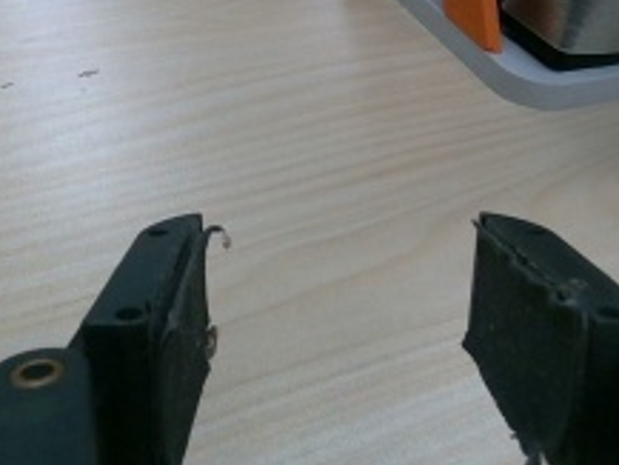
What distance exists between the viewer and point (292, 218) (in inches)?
8.07

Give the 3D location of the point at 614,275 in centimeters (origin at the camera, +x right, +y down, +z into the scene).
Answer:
(9.6, 1.3, 19.8)

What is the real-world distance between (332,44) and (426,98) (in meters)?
0.057

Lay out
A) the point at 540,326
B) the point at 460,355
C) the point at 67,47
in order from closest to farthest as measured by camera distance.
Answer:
the point at 540,326 < the point at 460,355 < the point at 67,47

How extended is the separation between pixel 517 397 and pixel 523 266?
19mm

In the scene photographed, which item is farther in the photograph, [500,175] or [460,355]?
[500,175]

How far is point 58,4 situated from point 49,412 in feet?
0.955

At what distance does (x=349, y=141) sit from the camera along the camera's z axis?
0.238 meters

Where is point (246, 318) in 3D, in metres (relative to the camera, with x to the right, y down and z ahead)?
(-0.018, 0.024, 0.175)

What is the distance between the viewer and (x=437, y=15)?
0.296 metres

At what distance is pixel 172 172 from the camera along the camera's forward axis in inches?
8.55

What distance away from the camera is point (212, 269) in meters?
0.187

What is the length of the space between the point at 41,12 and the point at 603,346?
300 millimetres

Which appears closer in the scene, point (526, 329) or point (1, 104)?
point (526, 329)

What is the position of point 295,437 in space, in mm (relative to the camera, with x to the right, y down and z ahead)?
(-4, 50, 152)

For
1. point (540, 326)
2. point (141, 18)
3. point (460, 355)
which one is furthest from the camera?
point (141, 18)

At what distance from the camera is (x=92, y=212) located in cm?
20.1

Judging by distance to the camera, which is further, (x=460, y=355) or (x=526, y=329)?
(x=460, y=355)

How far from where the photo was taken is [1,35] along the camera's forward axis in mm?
277

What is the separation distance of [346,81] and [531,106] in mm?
79

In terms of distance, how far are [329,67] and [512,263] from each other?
0.663 feet

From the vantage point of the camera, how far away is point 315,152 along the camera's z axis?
0.231 m

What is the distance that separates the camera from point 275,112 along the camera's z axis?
24.7 centimetres
